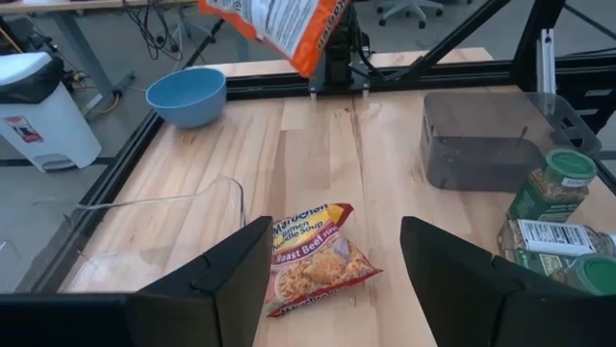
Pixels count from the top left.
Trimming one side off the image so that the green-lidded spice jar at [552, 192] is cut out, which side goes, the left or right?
Right.
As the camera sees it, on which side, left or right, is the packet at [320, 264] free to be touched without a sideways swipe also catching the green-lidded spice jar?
Left.
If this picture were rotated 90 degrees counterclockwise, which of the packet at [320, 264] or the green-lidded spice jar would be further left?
The green-lidded spice jar.
